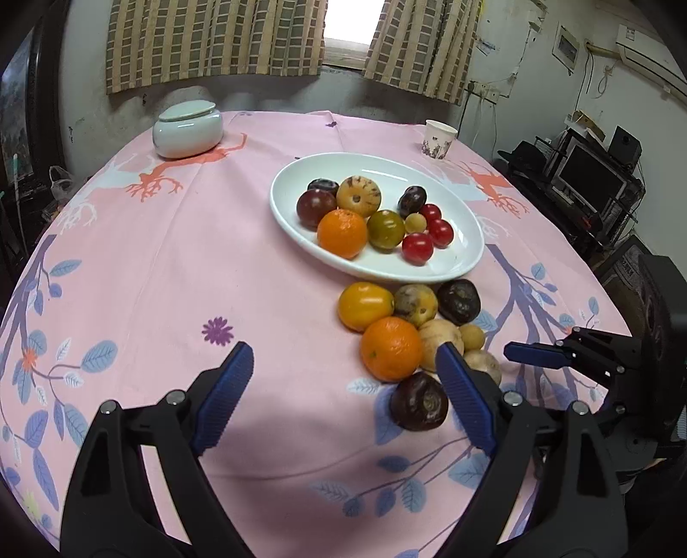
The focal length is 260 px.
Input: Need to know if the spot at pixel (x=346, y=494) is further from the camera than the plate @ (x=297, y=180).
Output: no
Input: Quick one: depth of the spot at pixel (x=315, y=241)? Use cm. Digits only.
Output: 26.2
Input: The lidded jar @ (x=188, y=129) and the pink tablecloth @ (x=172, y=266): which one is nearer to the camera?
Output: pink tablecloth
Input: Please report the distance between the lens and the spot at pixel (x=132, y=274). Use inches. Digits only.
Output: 7.6
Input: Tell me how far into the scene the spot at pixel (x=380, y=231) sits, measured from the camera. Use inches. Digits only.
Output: 9.8
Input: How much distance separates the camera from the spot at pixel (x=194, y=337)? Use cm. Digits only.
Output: 17.3
